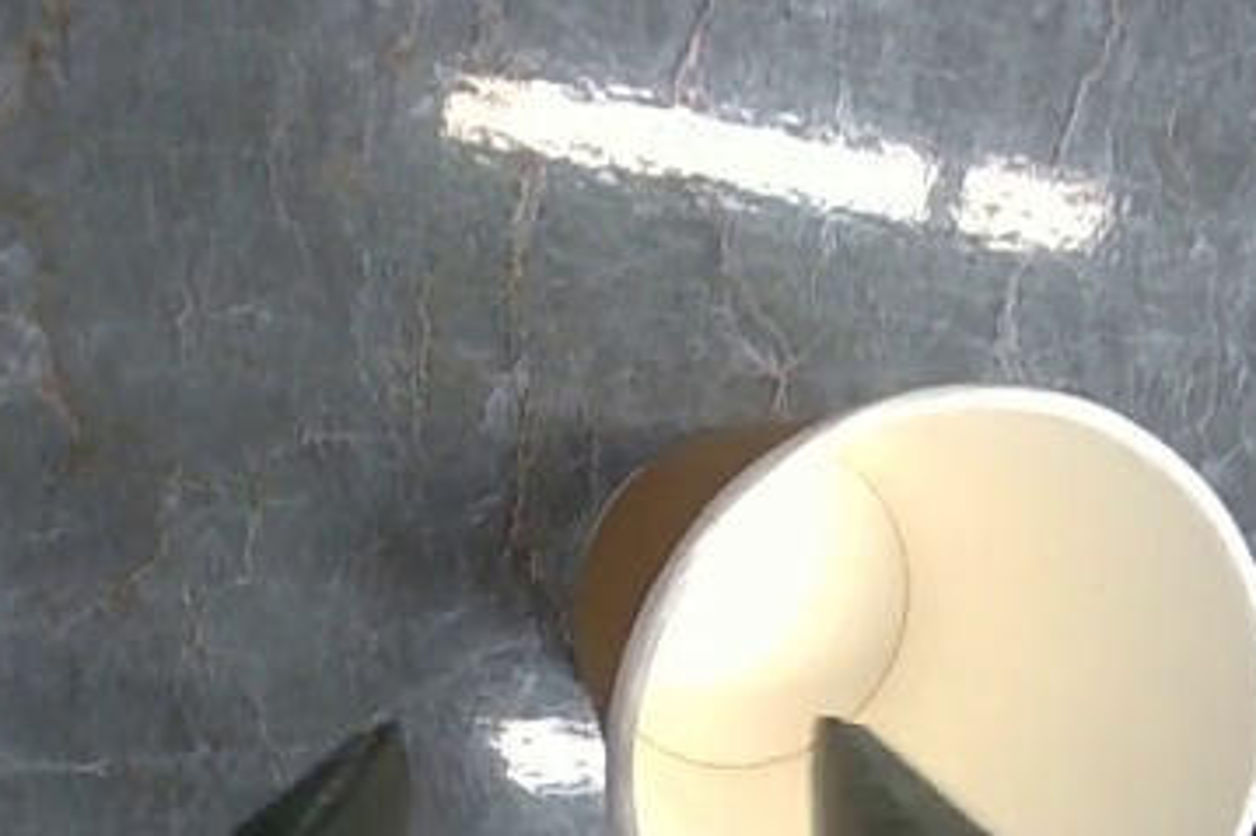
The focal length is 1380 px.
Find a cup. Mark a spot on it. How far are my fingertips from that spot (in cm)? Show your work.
Where the fingertips would meet: pixel (606, 759), depth ≈ 14.9 cm
Cup: pixel (988, 575), depth ≈ 21.5 cm
Ahead = object depth − fingertip depth = 21.5 − 14.9 = 6.6 cm
Right of the fingertips ≈ 5.9 cm
Down from the fingertips ≈ -2.0 cm
Total distance = √(ahead² + right² + down²) = √(6.6² + 5.9² + (-2.0)²) = 9.1 cm
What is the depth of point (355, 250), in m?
0.228
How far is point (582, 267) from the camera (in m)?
0.237
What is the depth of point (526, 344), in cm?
23.7
